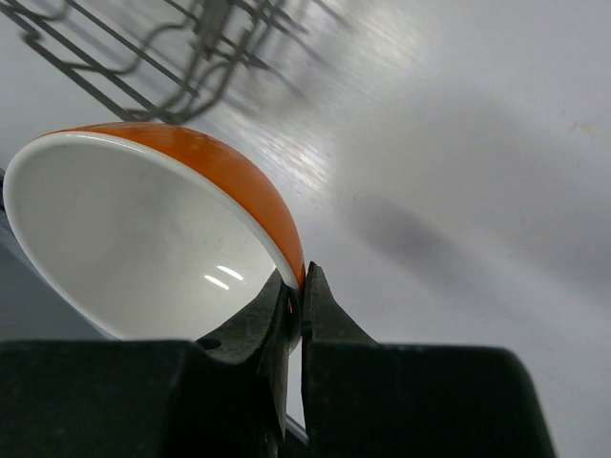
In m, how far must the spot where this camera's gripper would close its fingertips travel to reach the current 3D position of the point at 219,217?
0.046

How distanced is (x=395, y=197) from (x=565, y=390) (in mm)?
183

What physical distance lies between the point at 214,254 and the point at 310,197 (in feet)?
0.460

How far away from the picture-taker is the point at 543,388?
10.63 inches

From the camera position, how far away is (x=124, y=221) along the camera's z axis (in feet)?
0.542

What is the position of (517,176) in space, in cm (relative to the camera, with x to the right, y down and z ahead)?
(13.5, -3.3, 24.5)

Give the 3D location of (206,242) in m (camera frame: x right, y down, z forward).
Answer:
(-0.049, 0.007, 0.174)

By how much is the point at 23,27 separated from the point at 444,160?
1.072 feet

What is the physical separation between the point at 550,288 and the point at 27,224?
29.6 centimetres

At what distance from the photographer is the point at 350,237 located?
299mm

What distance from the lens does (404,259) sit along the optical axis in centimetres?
28.7

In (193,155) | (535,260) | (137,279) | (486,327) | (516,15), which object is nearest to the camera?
(193,155)

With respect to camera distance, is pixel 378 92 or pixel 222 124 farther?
pixel 222 124

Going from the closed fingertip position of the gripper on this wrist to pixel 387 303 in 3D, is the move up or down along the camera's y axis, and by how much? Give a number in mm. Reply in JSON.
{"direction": "down", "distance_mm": 43}

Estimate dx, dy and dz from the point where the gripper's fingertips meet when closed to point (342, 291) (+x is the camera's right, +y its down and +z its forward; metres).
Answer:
(0.029, 0.035, 0.164)

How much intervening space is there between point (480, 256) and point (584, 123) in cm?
10.3

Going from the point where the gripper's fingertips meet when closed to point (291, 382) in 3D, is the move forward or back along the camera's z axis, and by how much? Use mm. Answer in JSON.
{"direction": "back", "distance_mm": 103}

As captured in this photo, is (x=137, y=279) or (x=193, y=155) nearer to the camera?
(x=193, y=155)

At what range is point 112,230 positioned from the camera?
0.540 ft

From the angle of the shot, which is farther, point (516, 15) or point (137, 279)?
point (516, 15)

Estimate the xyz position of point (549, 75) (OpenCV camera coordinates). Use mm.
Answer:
(144, -92, 226)

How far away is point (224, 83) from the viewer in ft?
1.011

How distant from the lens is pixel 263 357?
0.201 feet

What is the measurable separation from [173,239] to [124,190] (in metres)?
0.032

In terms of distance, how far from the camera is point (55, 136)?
0.353ft

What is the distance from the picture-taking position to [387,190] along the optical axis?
0.279 meters

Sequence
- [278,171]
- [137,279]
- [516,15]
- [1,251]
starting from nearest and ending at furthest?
[137,279] < [516,15] < [278,171] < [1,251]
